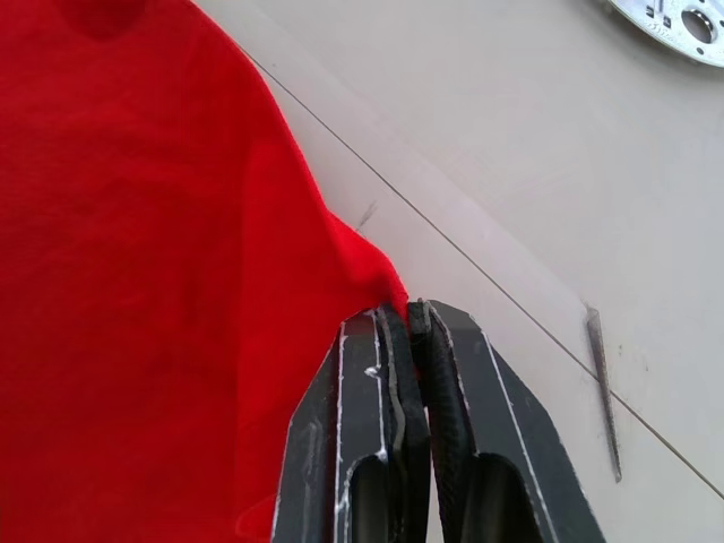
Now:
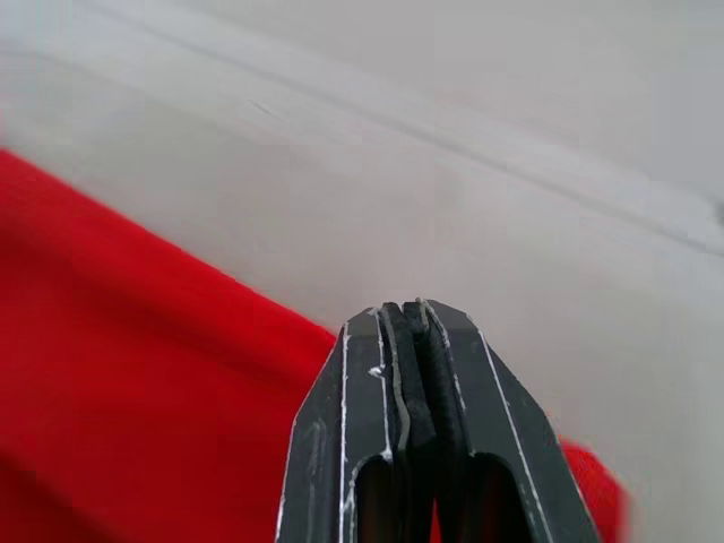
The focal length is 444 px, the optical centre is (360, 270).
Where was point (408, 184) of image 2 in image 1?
[325, 199]
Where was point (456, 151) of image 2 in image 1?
[383, 179]
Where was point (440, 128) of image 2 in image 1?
[378, 151]
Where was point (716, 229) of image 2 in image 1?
[573, 322]
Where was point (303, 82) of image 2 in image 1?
[264, 56]
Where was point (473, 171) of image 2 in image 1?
[390, 204]
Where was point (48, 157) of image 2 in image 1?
out of view
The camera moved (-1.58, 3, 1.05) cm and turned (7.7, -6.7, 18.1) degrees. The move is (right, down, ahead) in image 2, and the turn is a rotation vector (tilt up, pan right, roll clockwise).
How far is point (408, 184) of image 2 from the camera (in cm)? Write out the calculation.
In image 1: (325, 199)
Lens distortion: small
With the camera's turn undone = (325, 199) rotated by (-7.7, 6.7, -18.1) degrees = (366, 265)
Shift in y = 265 - 184 = 81 px
Pixels from centre = 265 - 270 = -5 px
Depth = (focal length × move down - pixels from centre × move ahead) / shift = (444 × 3 - (-5) × 1.05) / 81 = (1332 - (-5.25)) / 81 = 1337.25 / 81 = 16.5 cm
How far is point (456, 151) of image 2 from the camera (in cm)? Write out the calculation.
In image 1: (383, 179)
Lens distortion: small
With the camera's turn undone = (383, 179) rotated by (-7.7, 6.7, -18.1) degrees = (414, 228)
Shift in y = 228 - 151 = 77 px
Pixels from centre = 228 - 270 = -42 px
Depth = (focal length × move down - pixels from centre × move ahead) / shift = (444 × 3 - (-42) × 1.05) / 77 = (1332 - (-44.1)) / 77 = 1376.1 / 77 = 17.9 cm
